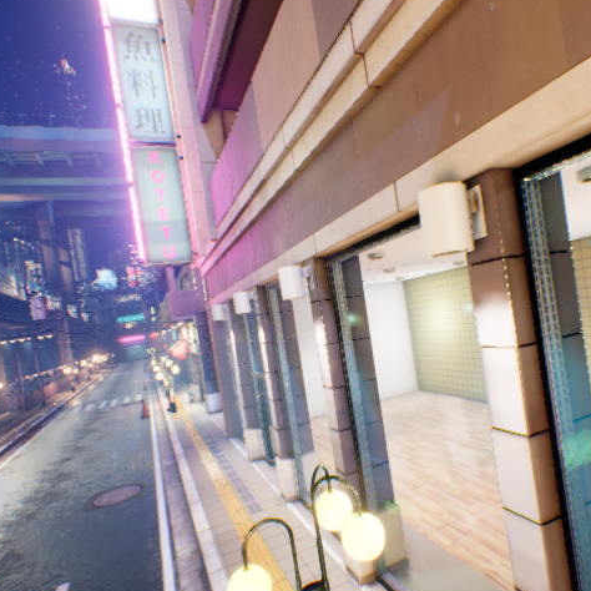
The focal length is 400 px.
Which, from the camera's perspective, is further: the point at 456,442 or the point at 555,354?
the point at 456,442

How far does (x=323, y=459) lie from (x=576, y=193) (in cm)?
777

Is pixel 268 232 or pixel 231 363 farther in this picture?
pixel 231 363

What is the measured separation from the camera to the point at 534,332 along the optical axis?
96.8 inches

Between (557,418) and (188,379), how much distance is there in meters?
29.4

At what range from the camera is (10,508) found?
10.4 meters

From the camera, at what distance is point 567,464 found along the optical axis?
2.37m

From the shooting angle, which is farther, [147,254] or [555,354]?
[147,254]

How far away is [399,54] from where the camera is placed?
2.97 m

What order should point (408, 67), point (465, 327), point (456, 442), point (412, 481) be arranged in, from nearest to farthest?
point (408, 67) < point (412, 481) < point (456, 442) < point (465, 327)

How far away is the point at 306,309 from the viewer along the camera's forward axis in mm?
14266

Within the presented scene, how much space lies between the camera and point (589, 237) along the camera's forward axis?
8799 mm

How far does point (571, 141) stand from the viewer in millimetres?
2178

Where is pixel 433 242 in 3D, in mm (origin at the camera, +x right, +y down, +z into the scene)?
(847, -317, 2405)

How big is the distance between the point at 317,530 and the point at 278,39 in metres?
5.00

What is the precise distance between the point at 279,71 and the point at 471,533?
6.73 m

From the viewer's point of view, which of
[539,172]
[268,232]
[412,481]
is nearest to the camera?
[539,172]

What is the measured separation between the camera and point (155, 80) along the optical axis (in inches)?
490

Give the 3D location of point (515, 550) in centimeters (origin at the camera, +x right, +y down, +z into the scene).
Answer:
(151, 175, 253)

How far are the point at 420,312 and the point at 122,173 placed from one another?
150ft

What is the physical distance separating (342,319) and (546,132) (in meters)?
3.35

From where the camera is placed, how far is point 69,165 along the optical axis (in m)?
48.3

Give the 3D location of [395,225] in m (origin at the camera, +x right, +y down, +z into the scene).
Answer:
(0.95, -0.65, 3.73)
